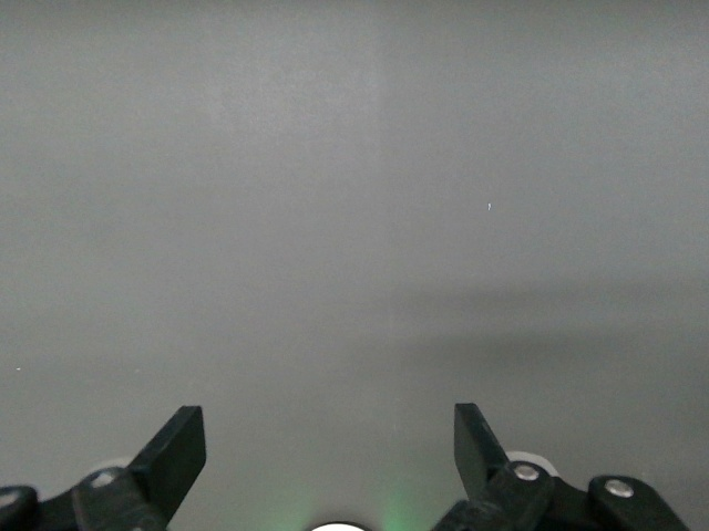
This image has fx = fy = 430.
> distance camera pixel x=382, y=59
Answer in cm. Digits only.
51.7
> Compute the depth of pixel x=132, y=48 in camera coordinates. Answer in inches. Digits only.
21.0
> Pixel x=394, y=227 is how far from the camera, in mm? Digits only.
559
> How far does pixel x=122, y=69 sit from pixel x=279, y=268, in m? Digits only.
0.321
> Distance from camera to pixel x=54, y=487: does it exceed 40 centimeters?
Yes.
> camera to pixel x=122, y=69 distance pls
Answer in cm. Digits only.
53.9
